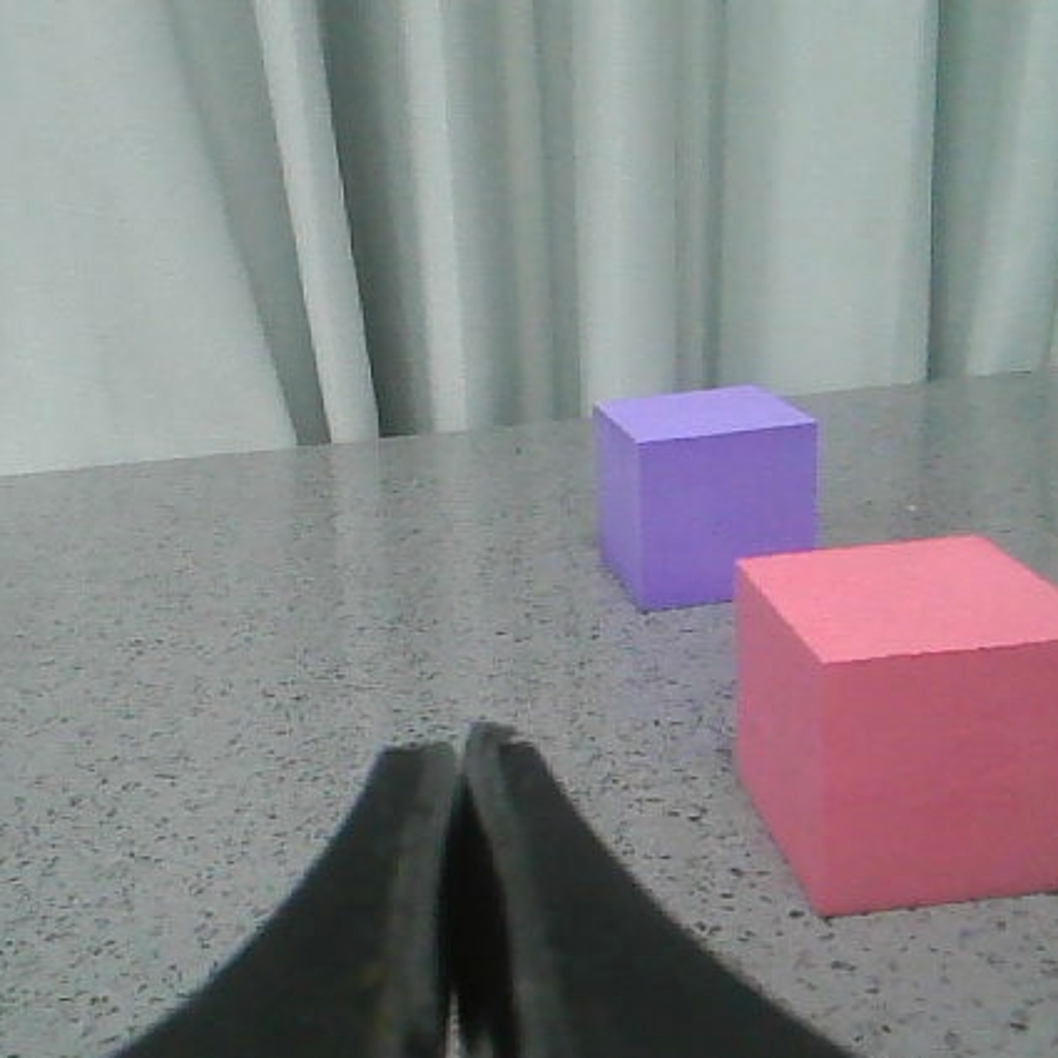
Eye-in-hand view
Input: If the gripper always grabs whichever remaining object is closest to the camera, would it grab the pinkish-red cube near x=927, y=685 earlier than the purple cube near x=705, y=471?
A) no
B) yes
Output: B
Input: If the purple cube near x=705, y=471 were pushed straight toward the pinkish-red cube near x=927, y=685, which way would it move from the camera's view, left or right?
A) right
B) left
Output: A
Input: Would it be correct to say the pinkish-red cube near x=927, y=685 sits farther from the lens than the purple cube near x=705, y=471?
A) no
B) yes
Output: A
Input: Tapping the pinkish-red cube near x=927, y=685 on its right edge sends it which way, away from the centre or toward the centre of the image?
A) toward the centre
B) away from the centre
Output: A
